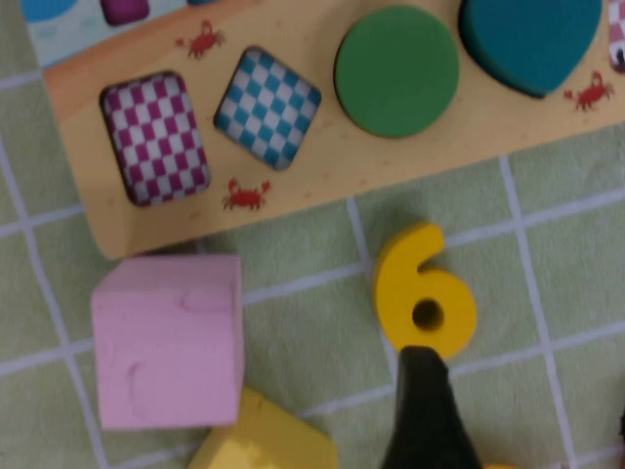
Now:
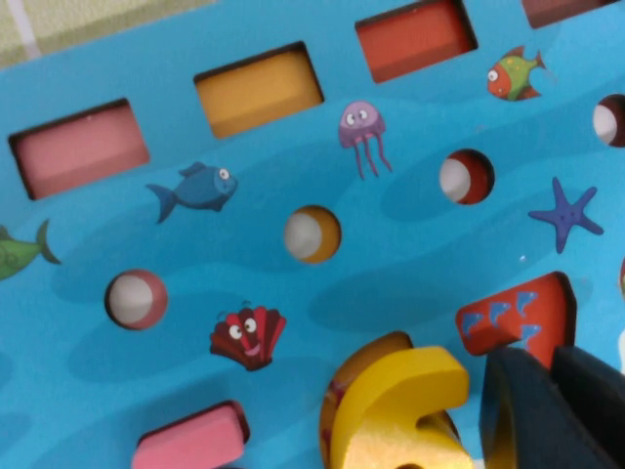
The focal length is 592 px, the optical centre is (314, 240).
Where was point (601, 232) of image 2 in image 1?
out of view
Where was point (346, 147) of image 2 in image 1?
out of view
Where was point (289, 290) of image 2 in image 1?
out of view
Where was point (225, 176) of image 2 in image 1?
out of view
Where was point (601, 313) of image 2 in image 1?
out of view
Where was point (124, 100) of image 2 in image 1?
out of view
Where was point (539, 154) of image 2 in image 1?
out of view
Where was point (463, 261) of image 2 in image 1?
out of view
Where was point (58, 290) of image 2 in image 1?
out of view
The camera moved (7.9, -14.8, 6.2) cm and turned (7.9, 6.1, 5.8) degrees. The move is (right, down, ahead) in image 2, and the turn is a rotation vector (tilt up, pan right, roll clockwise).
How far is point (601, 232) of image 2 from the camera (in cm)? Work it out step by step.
Same point in image 1: out of view, so can't triangulate
Estimated depth ≈ 13.9 cm
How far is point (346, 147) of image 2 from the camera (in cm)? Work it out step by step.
Same point in image 1: out of view, so can't triangulate
Estimated depth ≈ 13.0 cm
